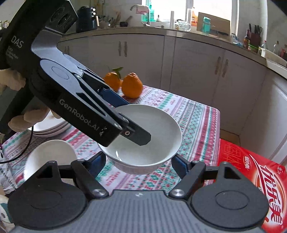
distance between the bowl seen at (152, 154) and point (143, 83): 1091 mm
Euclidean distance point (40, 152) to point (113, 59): 1175 mm
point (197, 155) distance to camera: 299 mm
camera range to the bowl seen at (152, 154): 169 mm
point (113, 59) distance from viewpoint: 1159 mm
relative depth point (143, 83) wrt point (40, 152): 989 mm
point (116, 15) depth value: 1252 mm
